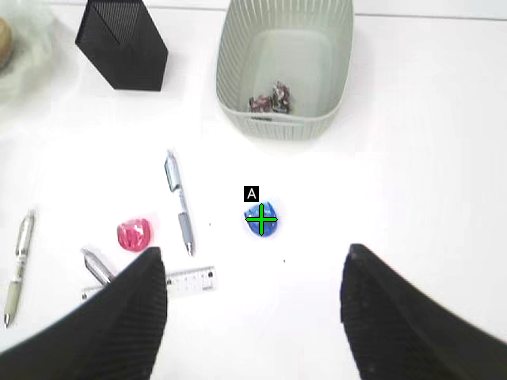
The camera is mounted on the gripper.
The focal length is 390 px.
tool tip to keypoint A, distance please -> 35.2 cm
